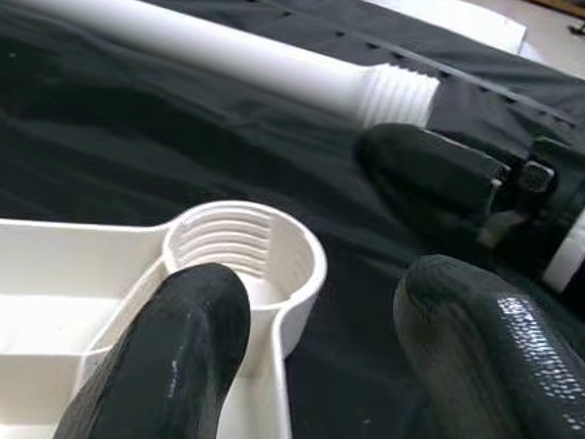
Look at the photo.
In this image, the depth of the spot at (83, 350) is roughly 15.7 cm.
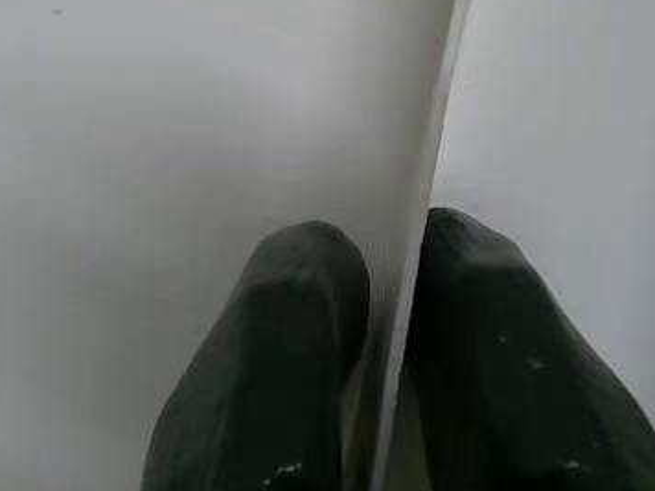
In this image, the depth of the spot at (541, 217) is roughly 10.7 cm.
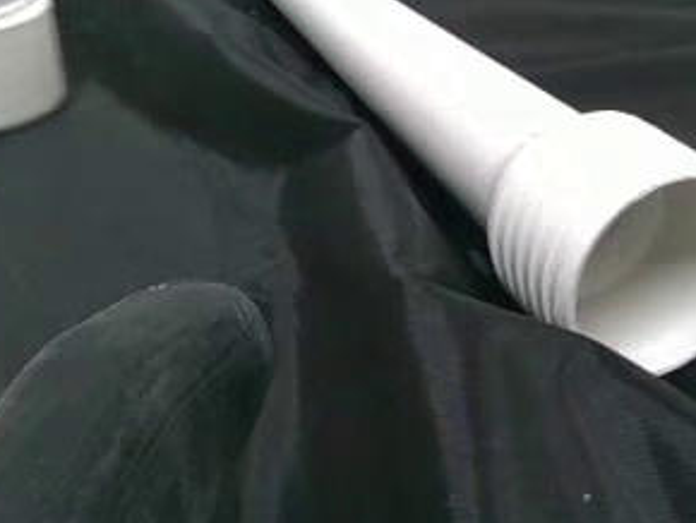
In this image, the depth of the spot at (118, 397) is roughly 7.5 cm.
